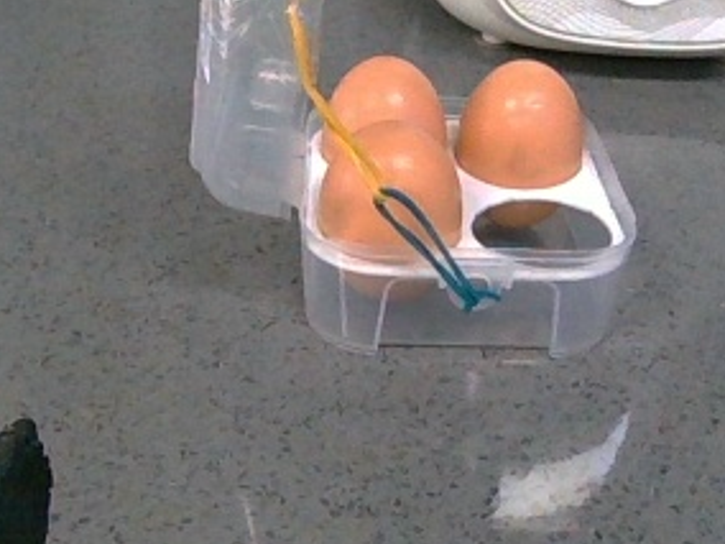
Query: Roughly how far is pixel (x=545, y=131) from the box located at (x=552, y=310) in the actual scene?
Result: 6.0 cm
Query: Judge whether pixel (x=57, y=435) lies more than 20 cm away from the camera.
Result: yes
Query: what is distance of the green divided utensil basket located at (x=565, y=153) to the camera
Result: The camera can't see the green divided utensil basket from here.
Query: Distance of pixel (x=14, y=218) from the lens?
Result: 36.5 cm
